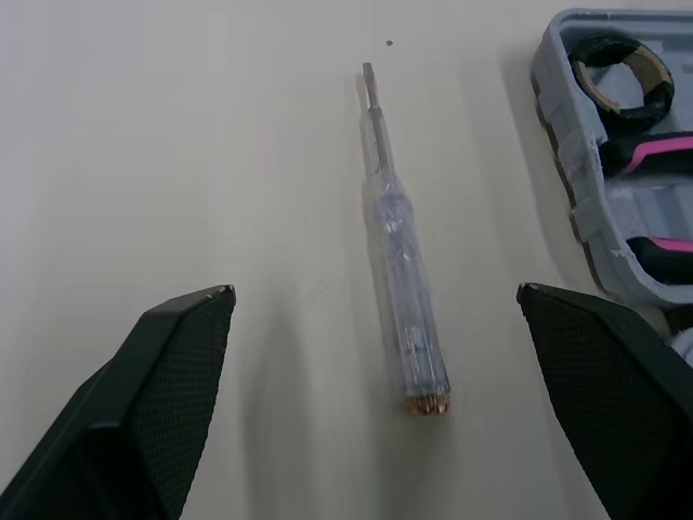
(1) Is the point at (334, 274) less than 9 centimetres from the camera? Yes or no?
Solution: No
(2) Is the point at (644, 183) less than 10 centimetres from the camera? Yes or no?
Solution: No
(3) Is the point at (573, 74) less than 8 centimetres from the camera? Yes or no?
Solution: No
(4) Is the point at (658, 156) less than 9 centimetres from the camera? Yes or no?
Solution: No
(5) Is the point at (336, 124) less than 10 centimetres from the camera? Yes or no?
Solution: No
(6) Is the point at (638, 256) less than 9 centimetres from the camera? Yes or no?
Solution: No
